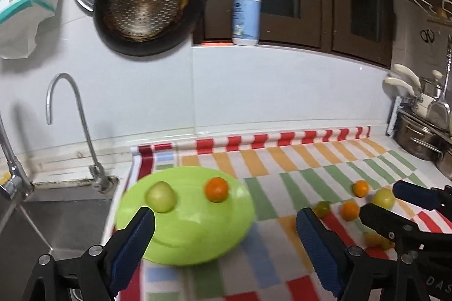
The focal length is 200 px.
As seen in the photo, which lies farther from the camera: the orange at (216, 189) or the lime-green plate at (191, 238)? the orange
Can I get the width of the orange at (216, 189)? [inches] approximately 1.6 inches
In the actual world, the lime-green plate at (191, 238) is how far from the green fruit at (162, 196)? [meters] approximately 0.078 meters
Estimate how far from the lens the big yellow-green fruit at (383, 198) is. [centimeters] approximately 28.0 centimeters
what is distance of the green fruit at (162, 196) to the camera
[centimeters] approximately 29.6 centimeters
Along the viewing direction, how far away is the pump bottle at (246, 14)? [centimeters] approximately 36.3 centimeters
